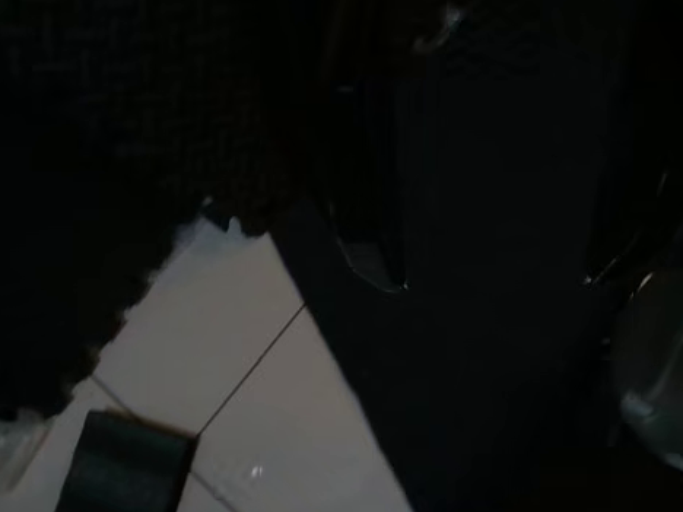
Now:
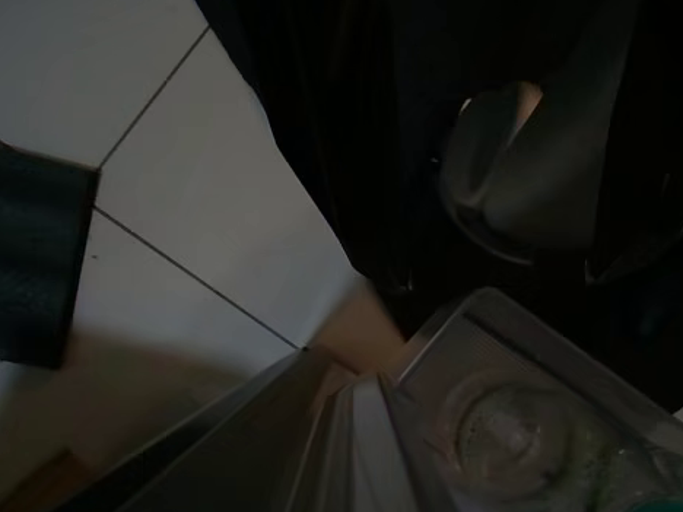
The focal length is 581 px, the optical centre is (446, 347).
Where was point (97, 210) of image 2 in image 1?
[191, 474]
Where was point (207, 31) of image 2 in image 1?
[303, 308]
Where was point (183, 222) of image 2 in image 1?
[262, 488]
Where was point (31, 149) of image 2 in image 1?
[150, 418]
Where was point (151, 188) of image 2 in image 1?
[239, 454]
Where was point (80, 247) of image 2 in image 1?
[172, 510]
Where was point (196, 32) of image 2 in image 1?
[293, 311]
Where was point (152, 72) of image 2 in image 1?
[253, 348]
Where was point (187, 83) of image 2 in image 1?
[281, 357]
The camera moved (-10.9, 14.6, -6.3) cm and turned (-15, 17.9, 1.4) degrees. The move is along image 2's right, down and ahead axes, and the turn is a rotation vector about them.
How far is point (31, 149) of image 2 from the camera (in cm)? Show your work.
Same point in image 1: (150, 418)
Lens distortion: small
Corrected for the turn = (150, 418) rotated by (15, -17.9, -1.4) degrees = (-133, 274)
Shift in x = -133 − 31 = -164 px
Pixels from centre = -133 − 446 = -579 px
Depth = (focal length × move right − pixels from centre × move ahead) ÷ shift = (581 × (-10.9) − (-579) × (-6.3)) ÷ (-164) = (-6332.9 − 3647.7) ÷ (-164) = -9980.6 ÷ (-164) = 60.9 cm
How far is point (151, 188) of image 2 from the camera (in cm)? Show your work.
Same point in image 1: (239, 454)
Lens distortion: small
Corrected for the turn = (239, 454) rotated by (15, -17.9, -1.4) degrees = (7, 313)
Shift in x = 7 − 151 = -144 px
Pixels from centre = 7 − 446 = -439 px
Depth = (focal length × move right − pixels from centre × move ahead) ÷ shift = (581 × (-10.9) − (-439) × (-6.3)) ÷ (-144) = (-6332.9 − 2765.7) ÷ (-144) = -9098.6 ÷ (-144) = 63.2 cm
